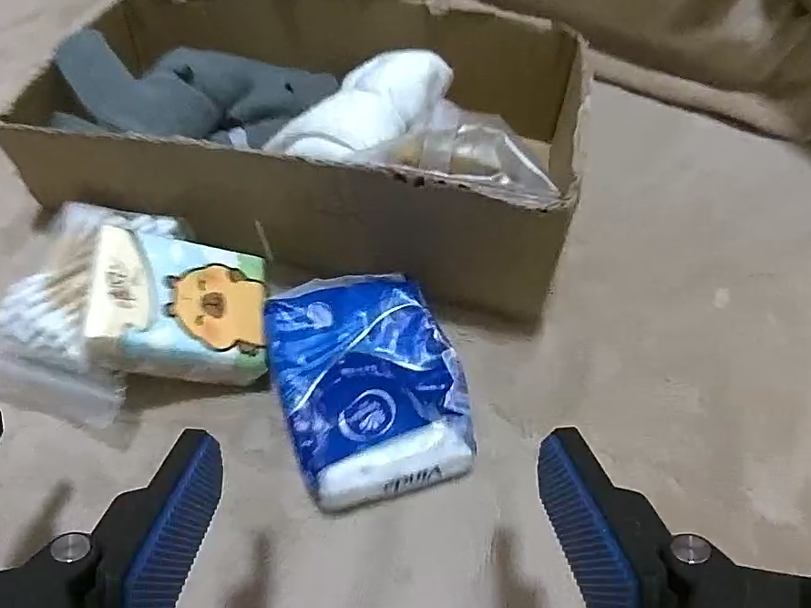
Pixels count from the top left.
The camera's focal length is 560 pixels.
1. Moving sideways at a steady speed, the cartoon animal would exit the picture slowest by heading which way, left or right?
right
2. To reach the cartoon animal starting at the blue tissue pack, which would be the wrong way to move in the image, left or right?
right
